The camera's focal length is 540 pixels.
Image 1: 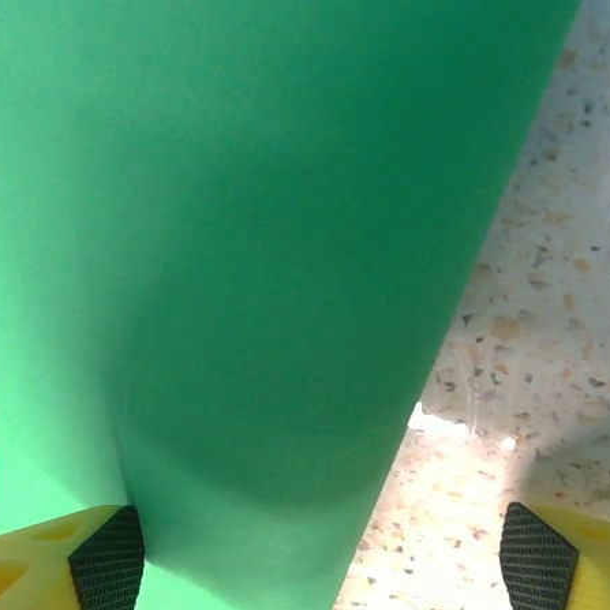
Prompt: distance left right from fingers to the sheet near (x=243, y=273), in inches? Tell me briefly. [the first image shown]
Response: That's 0.5 inches left.

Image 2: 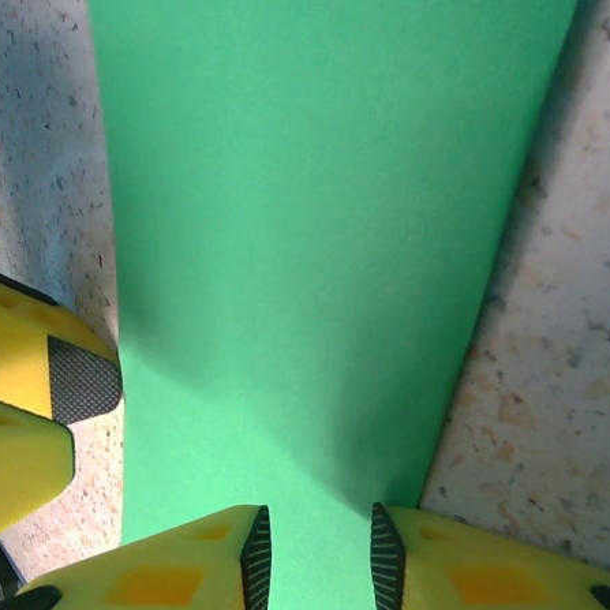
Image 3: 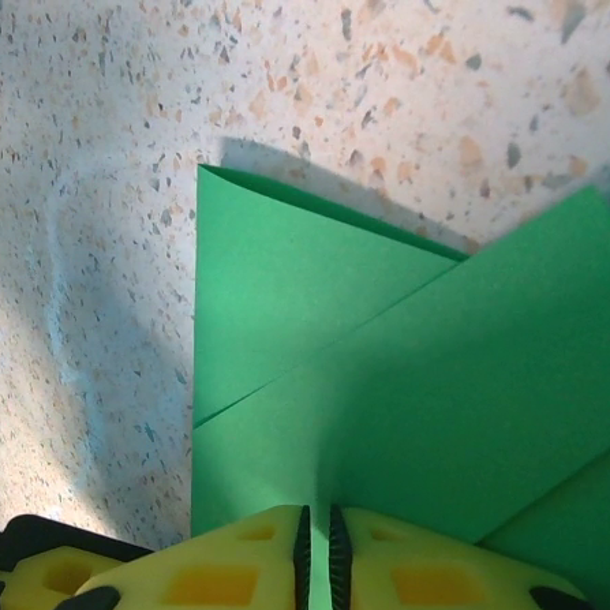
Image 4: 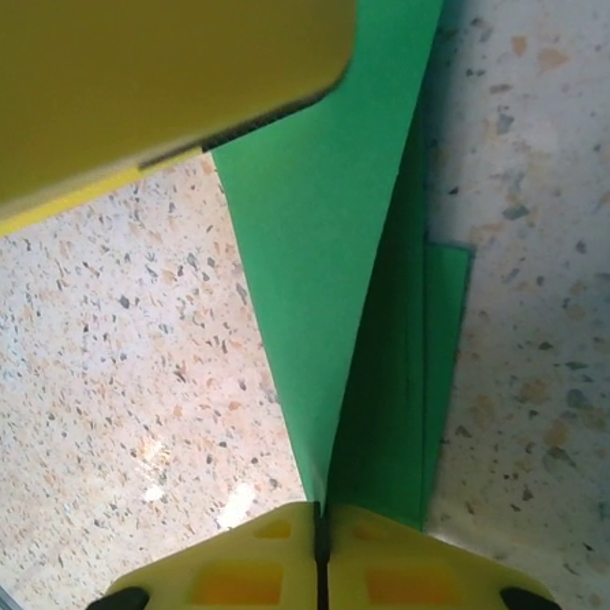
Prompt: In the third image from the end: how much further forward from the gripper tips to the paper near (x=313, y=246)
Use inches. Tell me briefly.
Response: 0.7 inches.

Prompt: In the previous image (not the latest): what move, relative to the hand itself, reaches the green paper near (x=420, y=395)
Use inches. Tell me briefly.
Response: Move 0.5 inches right, 1.3 inches up and 0.3 inches back.

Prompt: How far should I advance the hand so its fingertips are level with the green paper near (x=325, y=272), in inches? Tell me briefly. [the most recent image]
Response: I'd say 0.7 inches.

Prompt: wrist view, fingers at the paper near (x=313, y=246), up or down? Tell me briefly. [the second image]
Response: The gripper should go up.

